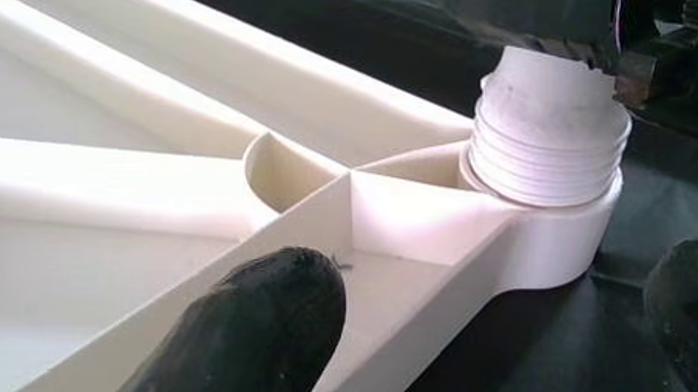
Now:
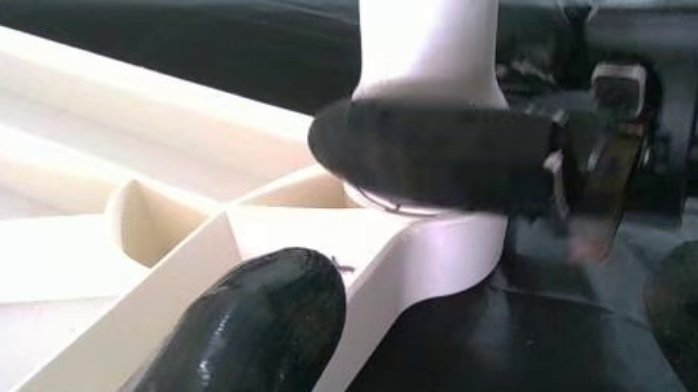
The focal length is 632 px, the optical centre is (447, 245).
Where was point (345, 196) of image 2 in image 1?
[459, 177]
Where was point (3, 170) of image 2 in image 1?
[152, 111]
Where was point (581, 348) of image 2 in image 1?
[661, 353]
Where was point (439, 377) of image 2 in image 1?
[523, 357]
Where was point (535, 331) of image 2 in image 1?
[617, 331]
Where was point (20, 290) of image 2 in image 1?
[156, 218]
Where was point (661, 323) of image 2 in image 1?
on the gripper
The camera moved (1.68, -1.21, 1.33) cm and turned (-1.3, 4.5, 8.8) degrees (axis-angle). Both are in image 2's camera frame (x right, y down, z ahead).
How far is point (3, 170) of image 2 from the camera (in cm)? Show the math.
In image 1: (152, 111)
Lens distortion: small
Without the rotation = (152, 111) rotated by (1.3, -4.5, -8.8) degrees = (68, 143)
Disparity in x = 68 − 3 = 65 px
Pixels from centre = 68 − 447 = -379 px
Depth = (focal length × move right − pixels from centre × move ahead) ÷ disparity = (632 × 1.68 − (-379) × 1.33) ÷ 65 = (1061.76 − (-504.07)) ÷ 65 = 1565.83 ÷ 65 = 24.1 cm
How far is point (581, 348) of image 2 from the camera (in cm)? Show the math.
In image 1: (661, 353)
Lens distortion: small
Without the rotation = (661, 353) rotated by (1.3, -4.5, -8.8) degrees = (619, 307)
Disparity in y = 307 − 348 = -41 px
Pixels from centre = 307 − 245 = 62 px
Depth = (focal length × move down − pixels from centre × move ahead) ÷ disparity = (632 × (-1.21) − 62 × 1.33) ÷ (-41) = (-764.72 − 82.46) ÷ (-41) = -847.18 ÷ (-41) = 20.7 cm
